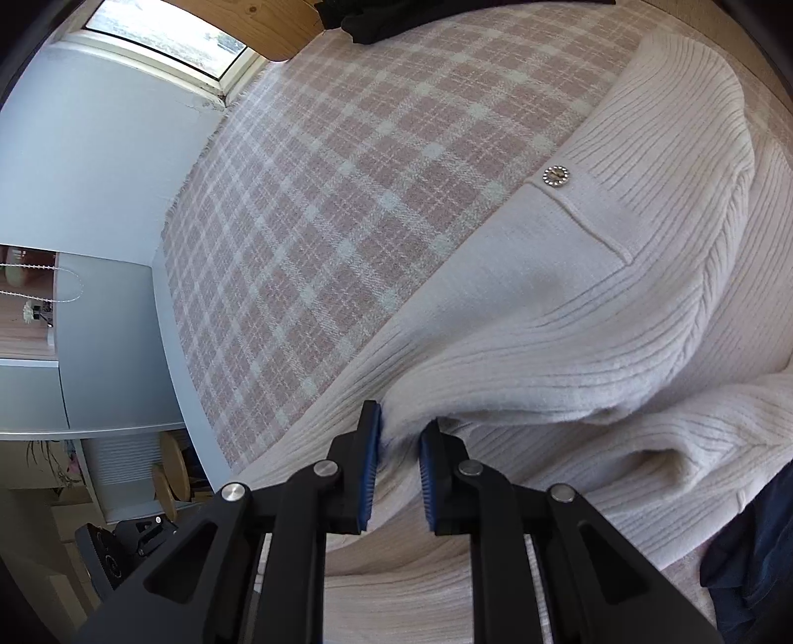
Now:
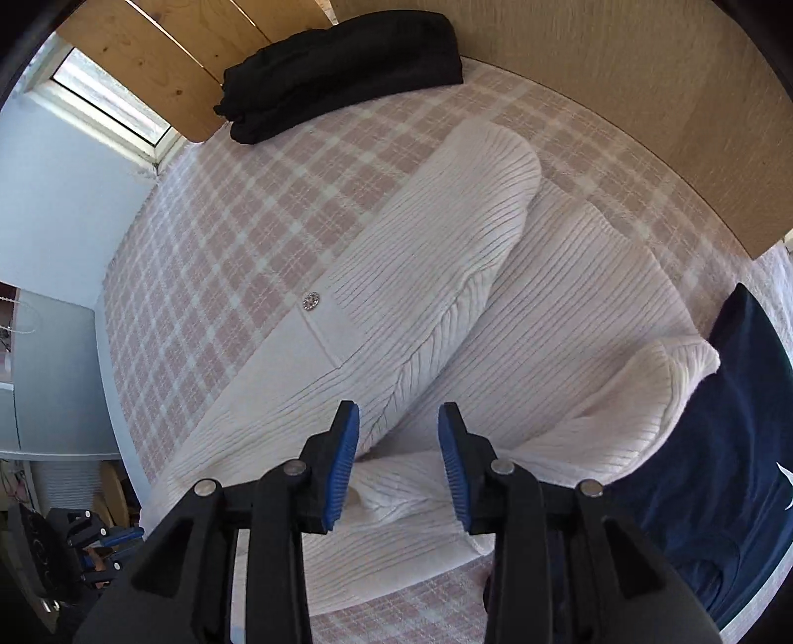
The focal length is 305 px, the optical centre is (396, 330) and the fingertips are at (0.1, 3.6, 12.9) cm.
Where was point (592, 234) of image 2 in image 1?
[781, 169]
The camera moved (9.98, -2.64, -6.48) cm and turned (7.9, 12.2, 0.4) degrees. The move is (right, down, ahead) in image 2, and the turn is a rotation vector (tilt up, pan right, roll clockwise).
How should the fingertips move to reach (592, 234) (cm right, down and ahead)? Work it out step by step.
Match in image 1: (781, 169)
Lens distortion: too large to triangulate
Estimated depth ≈ 15.6 cm
Right of the camera ≈ 12.4 cm
Down from the camera ≈ -6.1 cm
From the fingertips = (right, down, depth) - fingertips = (12.4, -6.1, 15.6) - (0.1, 3.6, 12.9) = (12.3, -9.7, 2.7) cm
Would the fingertips close on that exact spot? no
